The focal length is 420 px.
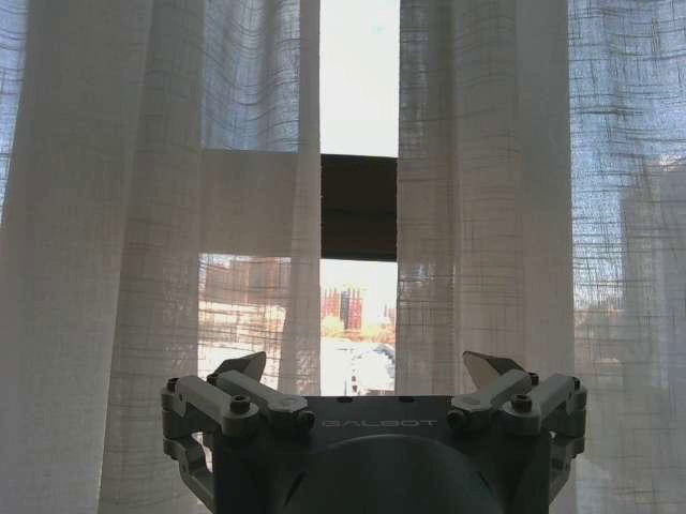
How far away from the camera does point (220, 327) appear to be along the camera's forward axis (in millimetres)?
385

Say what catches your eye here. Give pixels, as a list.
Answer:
- dark window frame bar [359,207]

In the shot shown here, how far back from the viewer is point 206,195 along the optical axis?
1.324 ft
